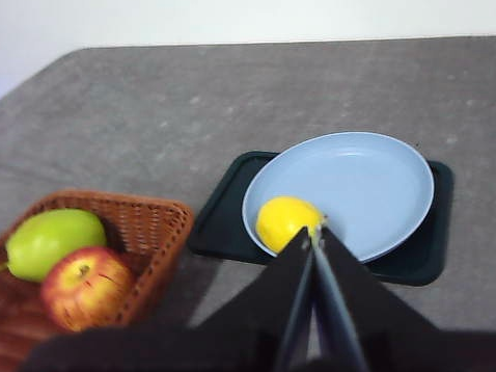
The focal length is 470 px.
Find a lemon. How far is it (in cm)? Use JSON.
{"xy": [284, 221], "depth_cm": 42.4}
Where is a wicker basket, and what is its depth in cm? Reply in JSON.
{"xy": [145, 213], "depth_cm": 47.1}
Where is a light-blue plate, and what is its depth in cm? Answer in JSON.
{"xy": [363, 186], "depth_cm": 51.0}
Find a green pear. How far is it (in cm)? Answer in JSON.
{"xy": [52, 242], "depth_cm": 42.8}
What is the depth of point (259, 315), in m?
0.083
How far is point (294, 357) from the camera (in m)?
0.093
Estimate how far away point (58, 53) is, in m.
1.034
